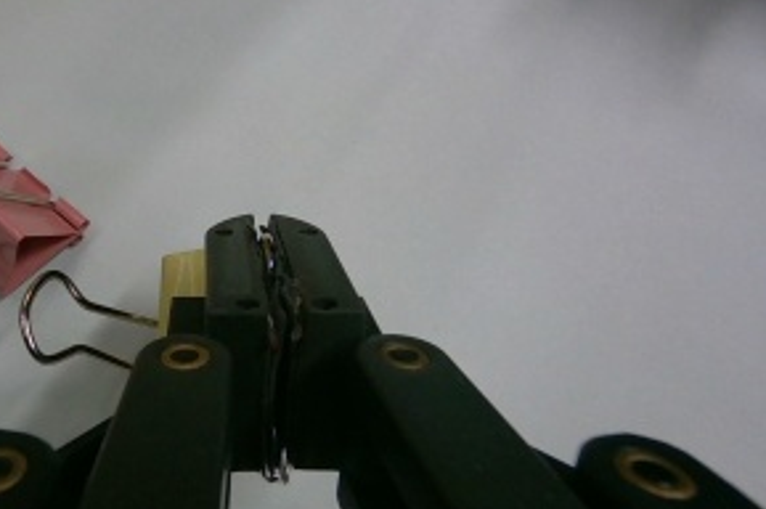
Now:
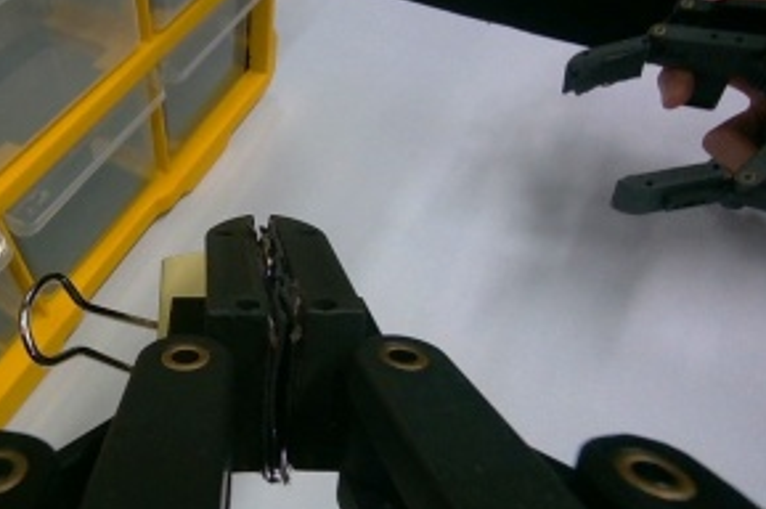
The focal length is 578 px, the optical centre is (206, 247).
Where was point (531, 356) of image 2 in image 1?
[574, 81]
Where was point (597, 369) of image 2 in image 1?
[663, 108]
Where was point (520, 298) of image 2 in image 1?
[561, 17]
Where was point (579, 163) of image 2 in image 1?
out of view
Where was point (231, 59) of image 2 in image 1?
out of view
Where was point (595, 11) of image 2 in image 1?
out of view
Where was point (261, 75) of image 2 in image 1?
out of view
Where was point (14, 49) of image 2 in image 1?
out of view
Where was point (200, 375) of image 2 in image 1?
on the gripper
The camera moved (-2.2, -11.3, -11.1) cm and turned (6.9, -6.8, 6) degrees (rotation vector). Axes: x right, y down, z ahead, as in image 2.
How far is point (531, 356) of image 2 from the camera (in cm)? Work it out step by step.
Match in image 1: (574, 81)
Lens distortion: small
Without the rotation = (574, 81) rotated by (-6.9, 6.8, -6) degrees = (647, 101)
Disparity in y = 101 - 356 = -255 px
Pixels from centre = 101 - 247 = -146 px
Depth = (focal length × move down - pixels from centre × move ahead) / disparity = (578 × (-11.3) - (-146) × (-11.1)) / (-255) = (-6531.4 - 1620.6) / (-255) = -8152 / (-255) = 32.0 cm
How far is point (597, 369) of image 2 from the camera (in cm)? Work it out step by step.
Match in image 1: (663, 108)
Lens distortion: small
Without the rotation = (663, 108) rotated by (-6.9, 6.8, -6) degrees = (755, 115)
Disparity in y = 115 - 369 = -254 px
Pixels from centre = 115 - 247 = -132 px
Depth = (focal length × move down - pixels from centre × move ahead) / disparity = (578 × (-11.3) - (-132) × (-11.1)) / (-254) = (-6531.4 - 1465.2) / (-254) = -7996.6 / (-254) = 31.5 cm
